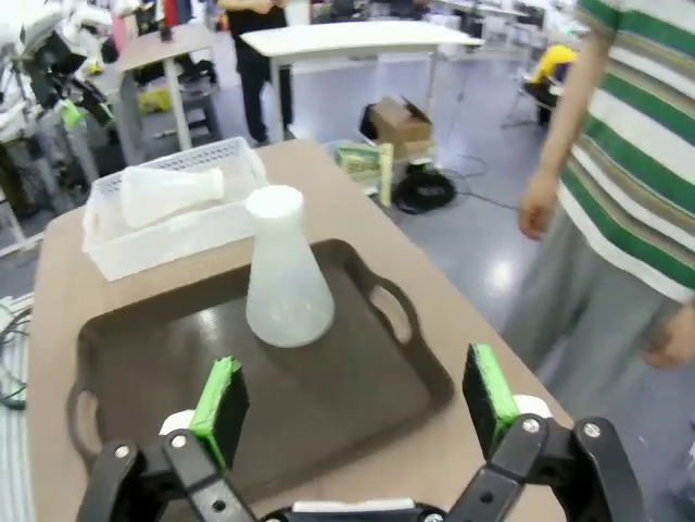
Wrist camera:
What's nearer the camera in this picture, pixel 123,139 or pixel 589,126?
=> pixel 589,126
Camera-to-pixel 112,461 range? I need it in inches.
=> 3.2 in
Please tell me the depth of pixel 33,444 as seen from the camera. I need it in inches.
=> 13.1 in
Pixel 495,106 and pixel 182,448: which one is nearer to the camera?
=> pixel 182,448
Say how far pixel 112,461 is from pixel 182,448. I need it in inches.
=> 0.8 in
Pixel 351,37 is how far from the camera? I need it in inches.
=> 67.5 in
